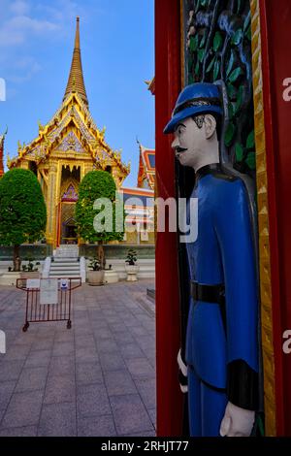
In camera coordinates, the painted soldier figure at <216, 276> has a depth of 930 mm.
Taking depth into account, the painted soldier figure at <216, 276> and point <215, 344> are 192 mm apart.
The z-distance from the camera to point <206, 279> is 951 mm.
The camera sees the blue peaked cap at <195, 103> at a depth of 970 mm.
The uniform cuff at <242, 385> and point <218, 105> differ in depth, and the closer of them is the uniform cuff at <242, 385>.
